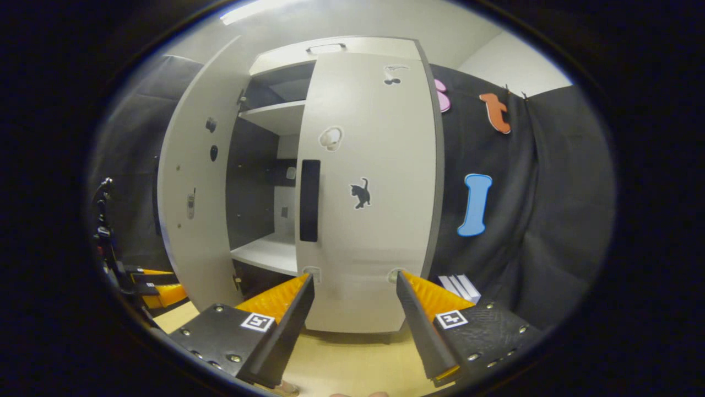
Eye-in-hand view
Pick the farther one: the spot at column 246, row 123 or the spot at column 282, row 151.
the spot at column 282, row 151
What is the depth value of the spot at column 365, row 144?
29.3 cm
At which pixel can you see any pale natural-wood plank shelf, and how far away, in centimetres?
can't see any pale natural-wood plank shelf
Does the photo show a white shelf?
yes
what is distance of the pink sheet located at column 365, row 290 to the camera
no pink sheet visible
